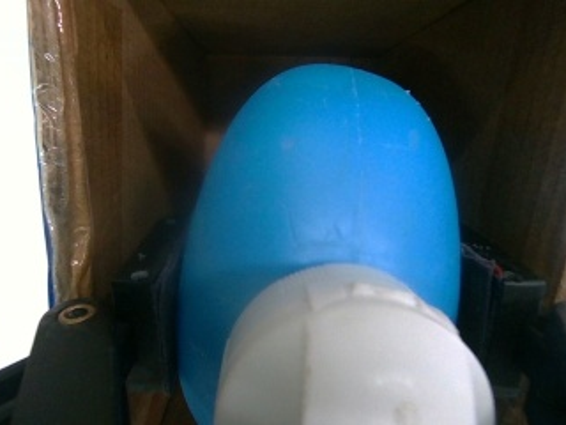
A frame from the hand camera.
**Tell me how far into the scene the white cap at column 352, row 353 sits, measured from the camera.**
Its depth is about 4.9 cm.

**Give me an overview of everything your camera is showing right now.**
A smooth blue bottle with a white cap fills the middle of the view, with dark gripper fingers on either side of it. Around it are the brown walls of a cardboard box, with shiny clear tape along the left edge. A bright white area is visible outside the box at the far left.

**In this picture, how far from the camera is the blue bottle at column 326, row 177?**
The depth is 6.5 cm.

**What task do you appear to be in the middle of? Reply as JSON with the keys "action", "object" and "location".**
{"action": "grasping, to place or pick up", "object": "blue bottle with a white cap", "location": "cardboard box"}

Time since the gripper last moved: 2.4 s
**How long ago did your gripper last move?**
My gripper last moved 2.4 s ago.

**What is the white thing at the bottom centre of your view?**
A white plastic cap

